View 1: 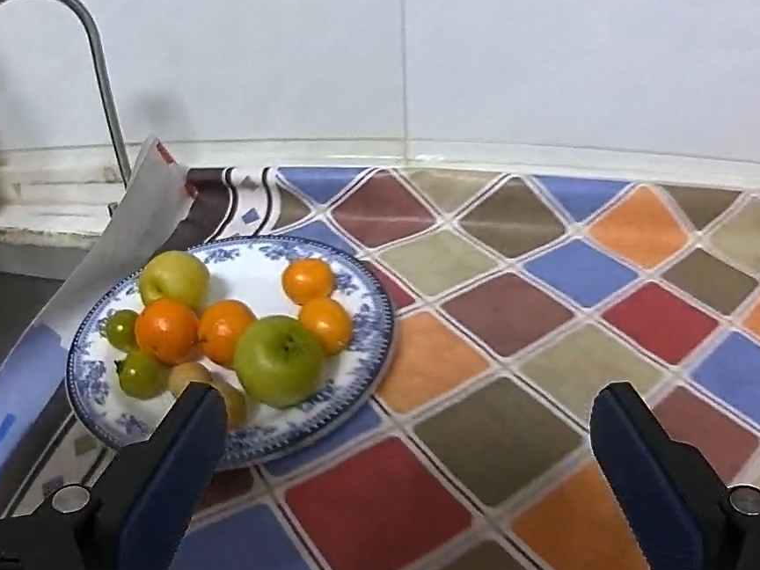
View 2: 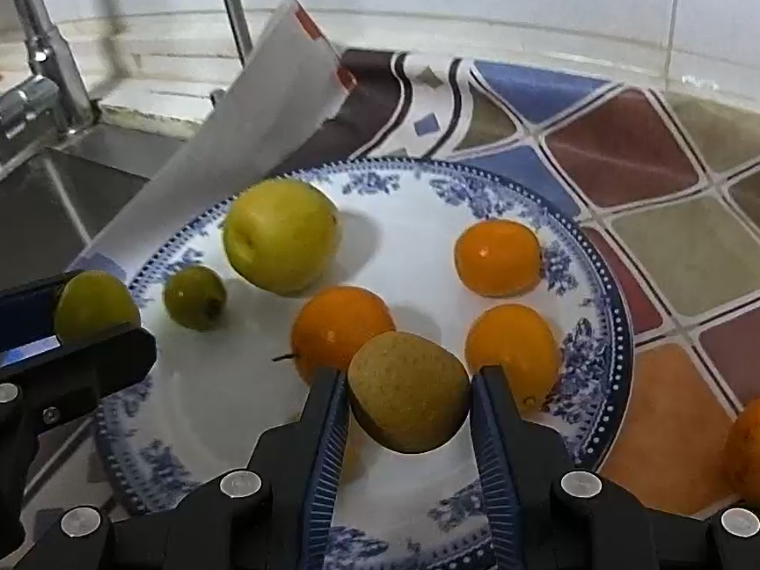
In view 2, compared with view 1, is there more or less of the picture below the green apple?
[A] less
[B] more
[B] more
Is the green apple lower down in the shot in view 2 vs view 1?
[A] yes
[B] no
[B] no
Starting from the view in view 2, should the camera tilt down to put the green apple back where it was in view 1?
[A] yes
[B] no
[B] no
